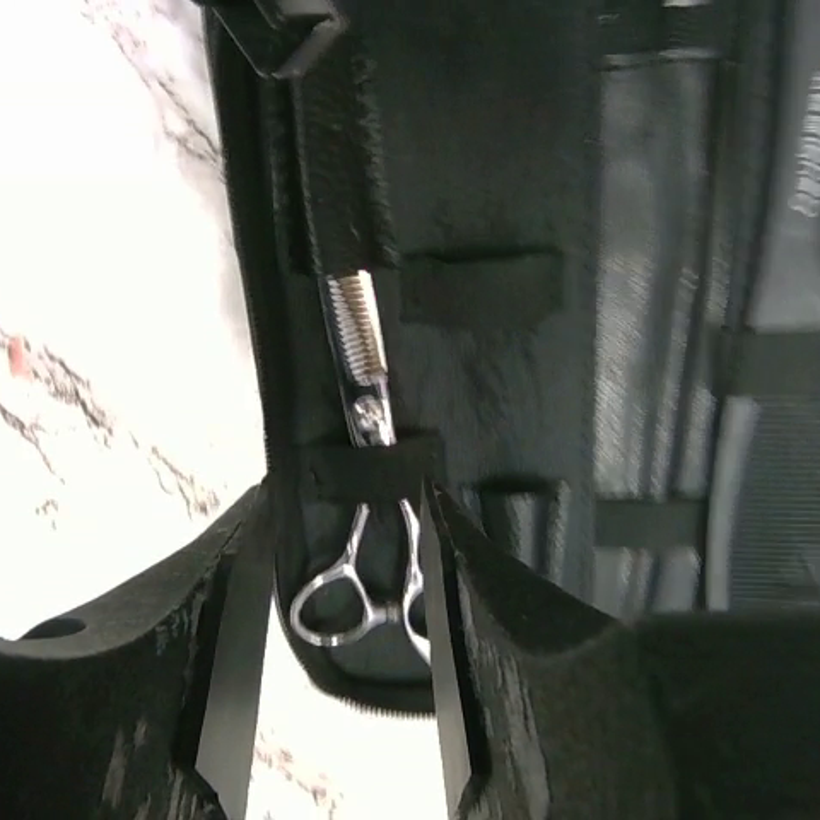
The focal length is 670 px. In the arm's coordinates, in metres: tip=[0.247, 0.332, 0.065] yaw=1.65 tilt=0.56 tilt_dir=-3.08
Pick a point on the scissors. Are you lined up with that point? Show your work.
Scissors: pixel (349, 303)
Where the gripper would land: (351, 438)
Error right in the picture: about 0.000 m
Error up in the picture: about 0.038 m
Picture right, in the arm's axes = (cos(yaw), sin(yaw)) = (cos(1.65), sin(1.65)) = (-0.079, 0.997)
Picture up, in the arm's axes = (-sin(yaw), cos(yaw)) = (-0.997, -0.079)
Move = error right * picture right + error up * picture up = 0.000 * (-0.079, 0.997) + 0.038 * (-0.997, -0.079) = (-0.038, -0.003) m
Goal = tip + move = (0.247, 0.332) + (-0.038, -0.003) = (0.209, 0.329) m
Length of the move = sqrt((-0.038)^2 + (-0.003)^2) = 0.038 m
Lined up (within 0.02 m)? 0.038 >= 0.02, so no
